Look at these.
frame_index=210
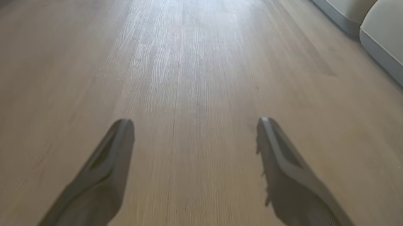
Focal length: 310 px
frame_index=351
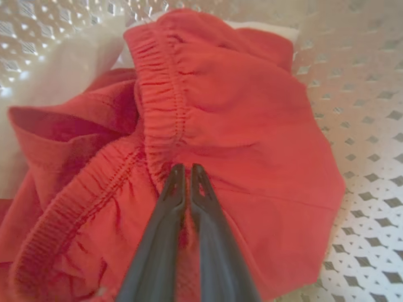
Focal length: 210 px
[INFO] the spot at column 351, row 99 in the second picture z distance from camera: 0.1 meters
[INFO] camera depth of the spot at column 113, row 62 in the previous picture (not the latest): 1.1 meters
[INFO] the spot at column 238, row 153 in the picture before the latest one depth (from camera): 0.9 meters
